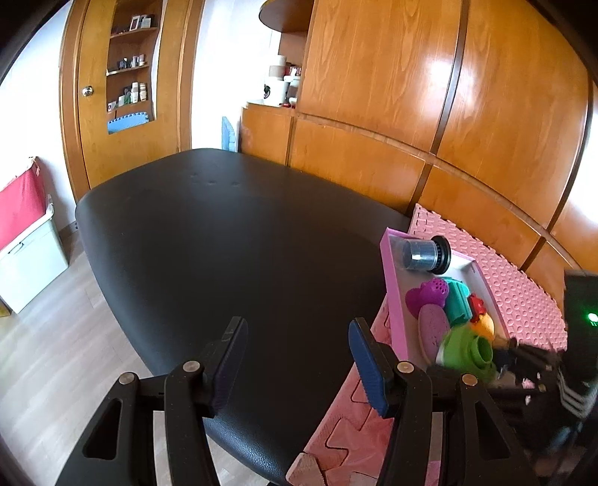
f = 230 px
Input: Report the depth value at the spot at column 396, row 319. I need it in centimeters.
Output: approximately 20.5 centimeters
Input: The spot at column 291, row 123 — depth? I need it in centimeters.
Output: approximately 57.7 centimeters
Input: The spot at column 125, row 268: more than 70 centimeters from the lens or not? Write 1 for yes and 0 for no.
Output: 0
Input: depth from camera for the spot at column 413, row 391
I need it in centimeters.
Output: approximately 6.1 centimeters
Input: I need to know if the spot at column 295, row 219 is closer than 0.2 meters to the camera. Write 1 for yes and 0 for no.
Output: 0
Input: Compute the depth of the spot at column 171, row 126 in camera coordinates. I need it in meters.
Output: approximately 1.320 meters
